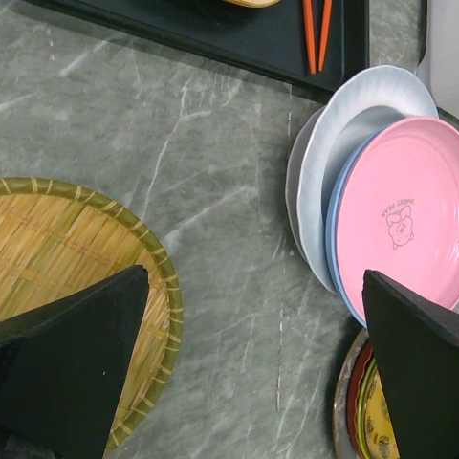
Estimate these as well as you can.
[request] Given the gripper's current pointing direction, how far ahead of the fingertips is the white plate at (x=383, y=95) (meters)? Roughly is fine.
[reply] 0.21
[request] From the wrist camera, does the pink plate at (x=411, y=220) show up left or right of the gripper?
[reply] right
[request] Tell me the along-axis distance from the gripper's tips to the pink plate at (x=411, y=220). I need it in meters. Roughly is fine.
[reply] 0.16
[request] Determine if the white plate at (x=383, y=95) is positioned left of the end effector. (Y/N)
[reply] N
